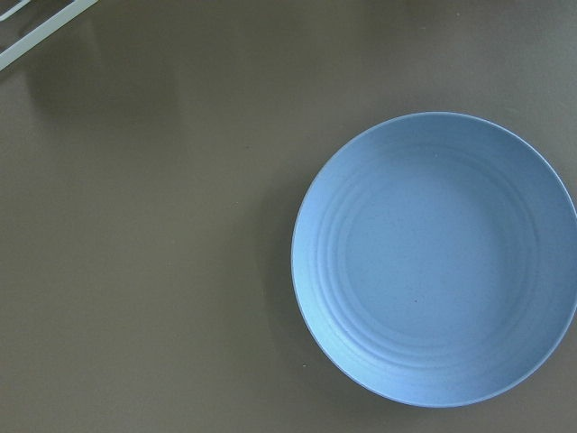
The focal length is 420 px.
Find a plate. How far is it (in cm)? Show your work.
Position in the image: (437, 257)
Edges: (434, 112), (434, 407)
Size in the image = 407 - 112 = 295 px
Real size: about 22.8 cm
Distance = focal length * real size / size in the image = 420 * 22.8 / 295 = 32.5 cm
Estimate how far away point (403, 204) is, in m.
0.35
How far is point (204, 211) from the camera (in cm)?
34.5
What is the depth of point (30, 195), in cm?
34.3
